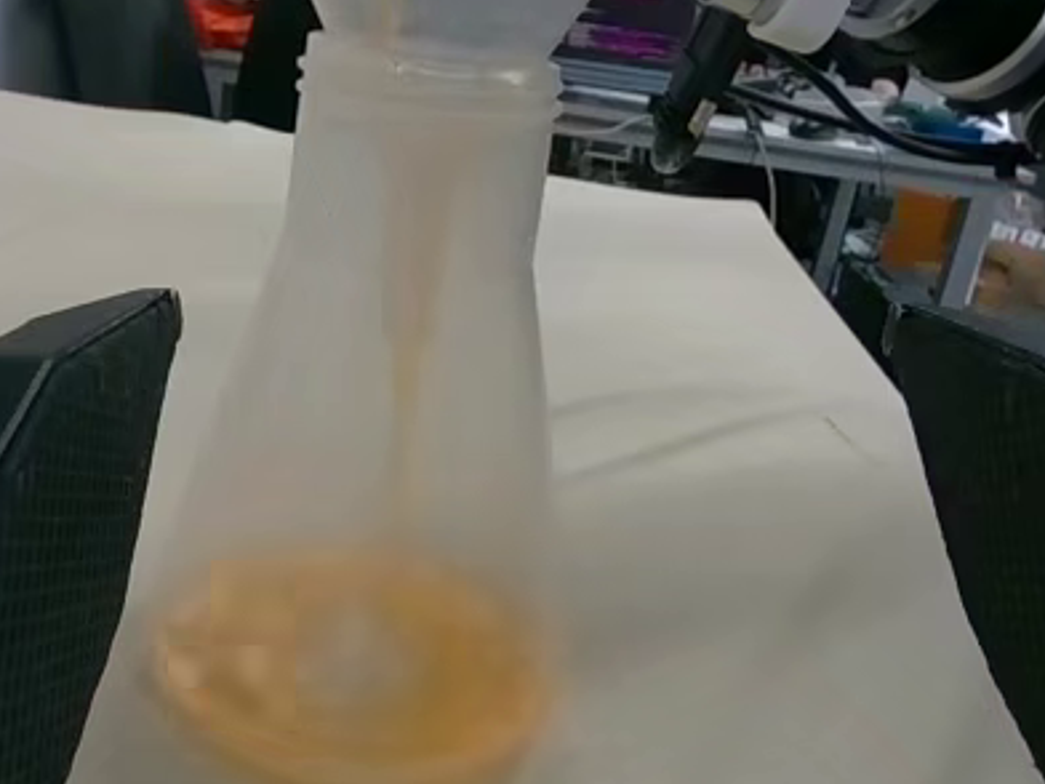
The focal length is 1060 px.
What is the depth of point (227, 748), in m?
0.203
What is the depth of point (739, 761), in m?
0.226
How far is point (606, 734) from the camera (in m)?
0.227
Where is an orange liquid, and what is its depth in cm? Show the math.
Location: (441, 686)
Endpoints: (157, 661), (551, 691)
Apparent span = √((551 − 157)² + (691 − 661)²) = 395 px
Real span ≈ 8.6 cm
Depth = focal length × real span / apparent span = 1060 × 8.6 / 395 = 23.1 cm
